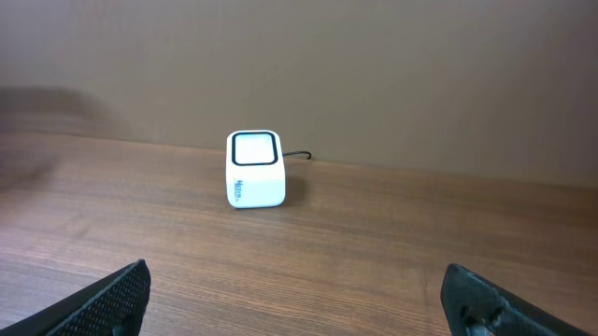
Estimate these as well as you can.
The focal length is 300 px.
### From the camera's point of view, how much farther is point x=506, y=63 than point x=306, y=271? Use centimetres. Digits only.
14.5

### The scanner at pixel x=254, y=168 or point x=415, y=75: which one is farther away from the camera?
point x=415, y=75

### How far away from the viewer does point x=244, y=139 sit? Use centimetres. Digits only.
51.6

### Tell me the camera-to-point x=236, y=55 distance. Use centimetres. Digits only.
59.2

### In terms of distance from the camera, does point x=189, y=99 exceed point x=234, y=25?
yes

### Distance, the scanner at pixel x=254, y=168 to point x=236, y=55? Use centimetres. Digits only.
25.9

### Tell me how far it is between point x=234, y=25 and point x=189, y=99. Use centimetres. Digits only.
18.8

